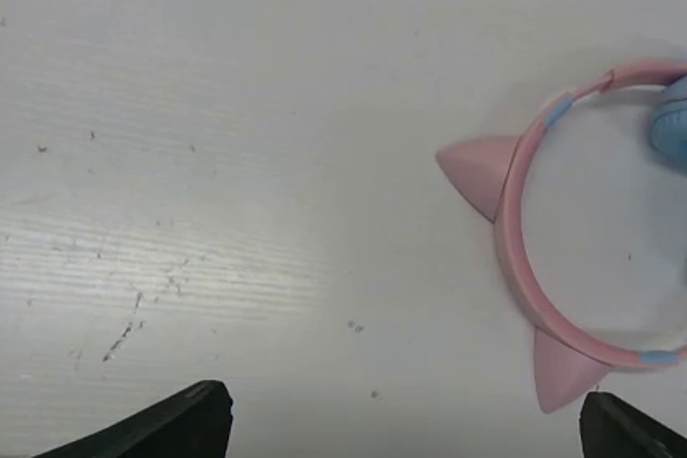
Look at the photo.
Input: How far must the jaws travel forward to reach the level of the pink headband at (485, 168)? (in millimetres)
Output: Approx. 240 mm
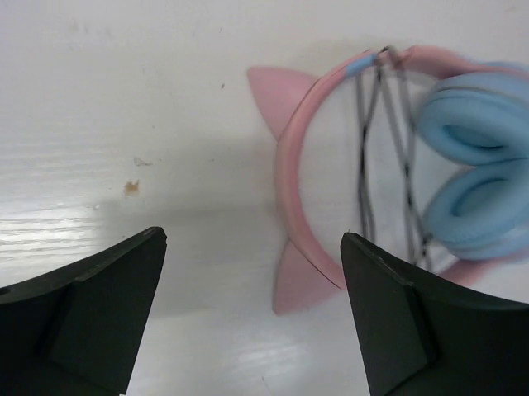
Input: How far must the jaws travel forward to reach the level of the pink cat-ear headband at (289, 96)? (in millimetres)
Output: Approx. 122 mm
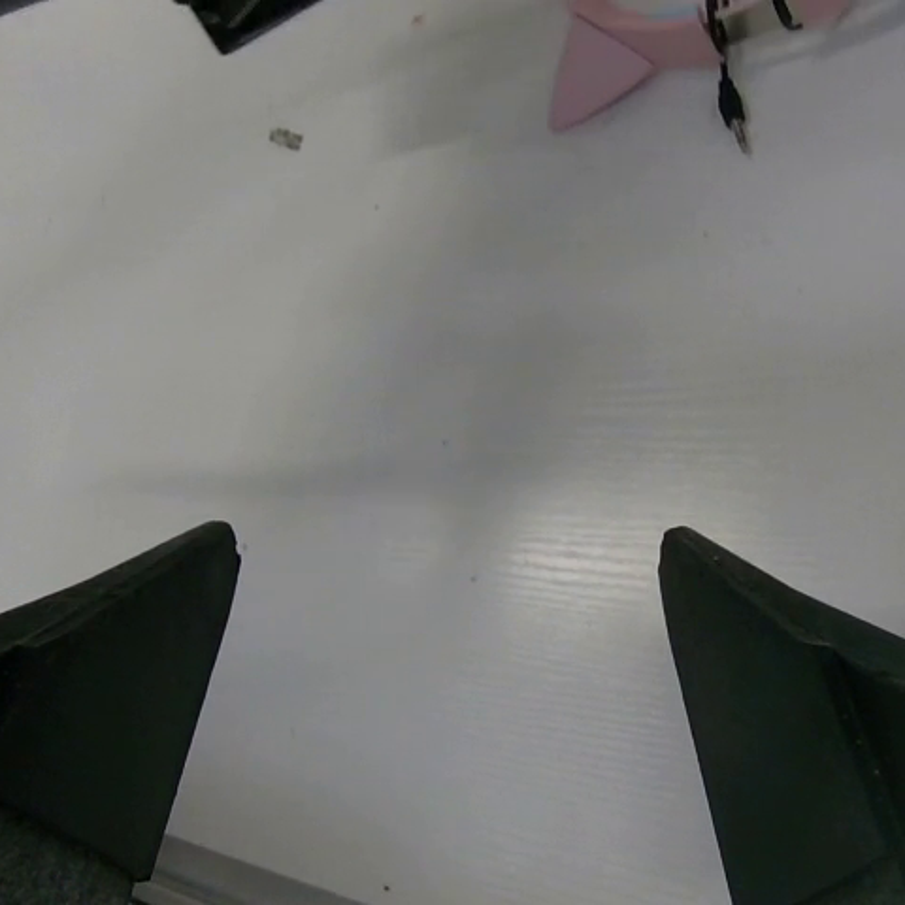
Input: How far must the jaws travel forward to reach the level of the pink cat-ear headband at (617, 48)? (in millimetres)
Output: Approx. 263 mm
